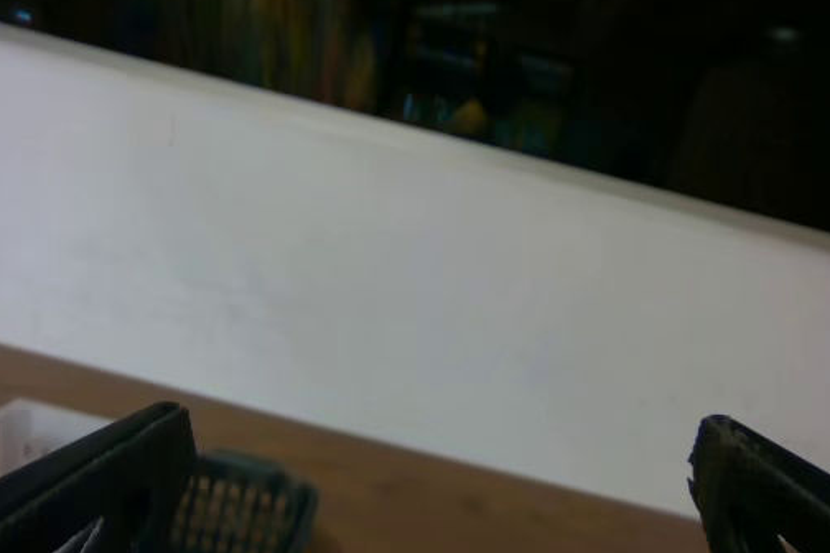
(1) fingers to the white perforated basket @ <27, 428> how far
(in centimeters) A rough figure will do.
Solution: Something like 44cm.
(2) Starting from the current fingertip position, how should the arm move in the gripper frame to reach the black basket @ <247, 506> (centimeters)? A rough figure will do.
Solution: 14cm to the left, 26cm down and 21cm forward, relative to the hand.
